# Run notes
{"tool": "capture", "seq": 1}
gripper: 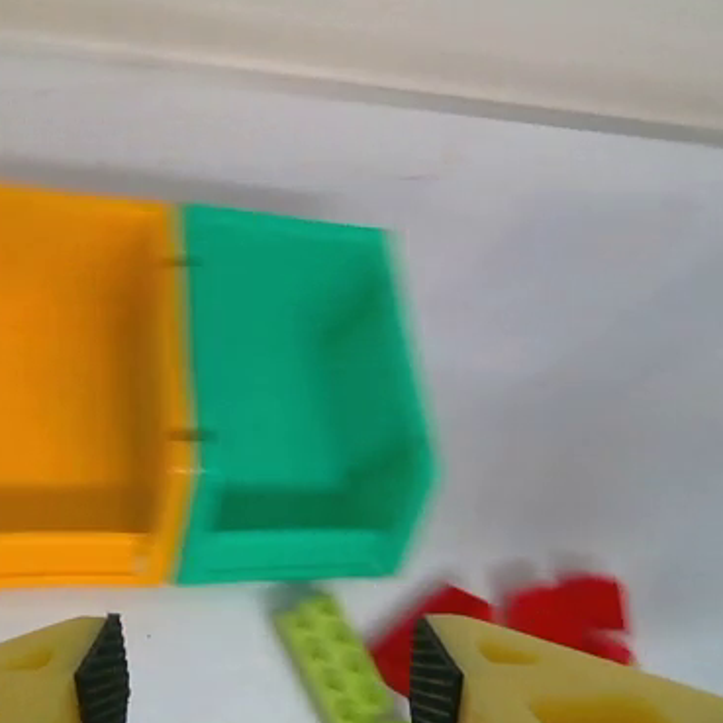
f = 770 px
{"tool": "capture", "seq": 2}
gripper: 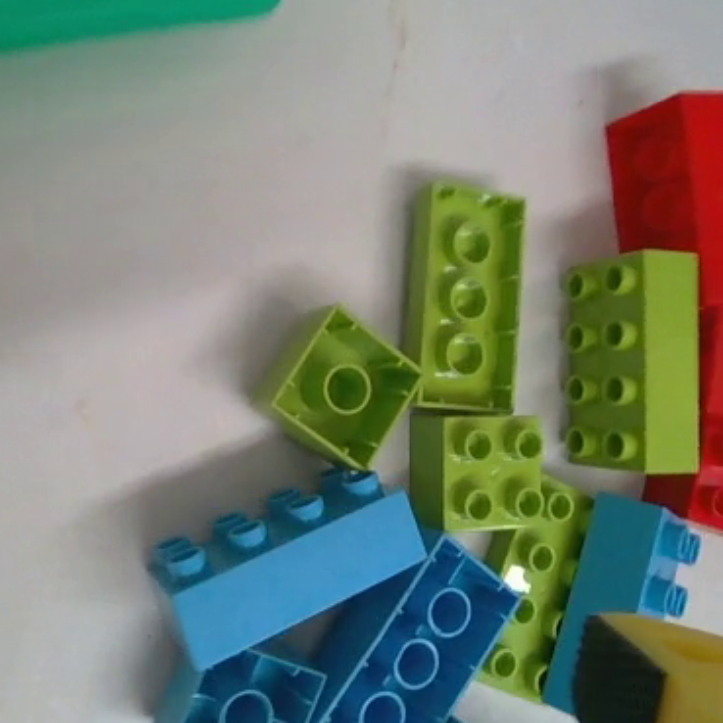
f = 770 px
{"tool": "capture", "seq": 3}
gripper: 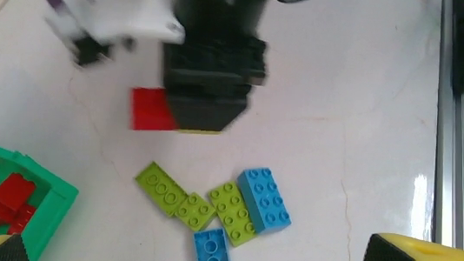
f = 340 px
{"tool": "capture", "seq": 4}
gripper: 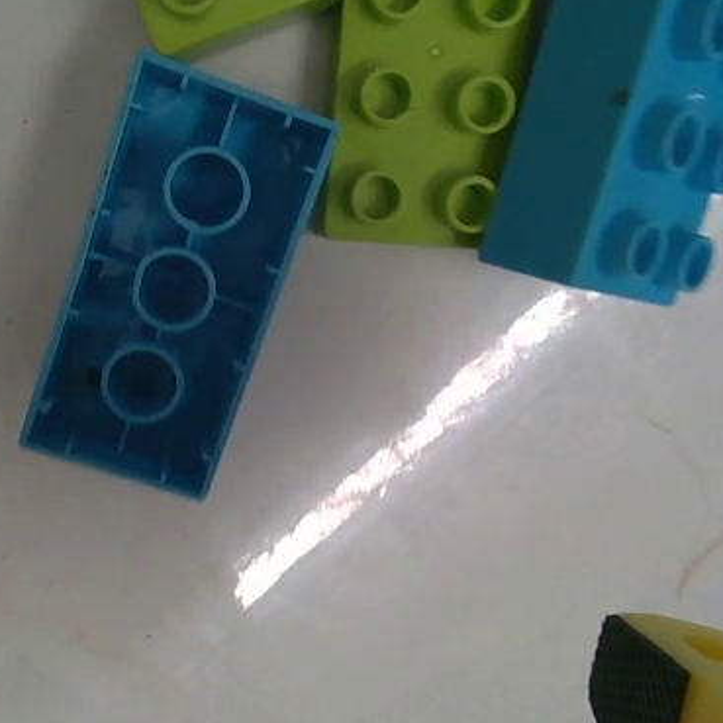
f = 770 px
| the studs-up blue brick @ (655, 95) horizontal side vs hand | Right |
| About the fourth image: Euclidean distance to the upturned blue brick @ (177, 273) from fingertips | 5.8 centimetres |
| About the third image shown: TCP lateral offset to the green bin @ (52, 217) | Left by 14.8 centimetres |
